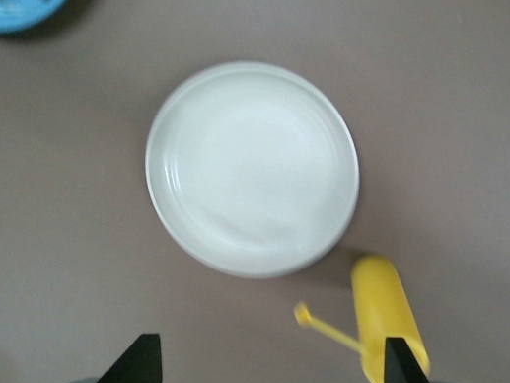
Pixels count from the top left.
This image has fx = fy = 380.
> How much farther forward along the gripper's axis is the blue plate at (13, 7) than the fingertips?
19.8 cm
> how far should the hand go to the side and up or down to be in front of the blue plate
left: 24.1 cm, up: 21.4 cm
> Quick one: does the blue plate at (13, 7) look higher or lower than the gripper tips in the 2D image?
higher
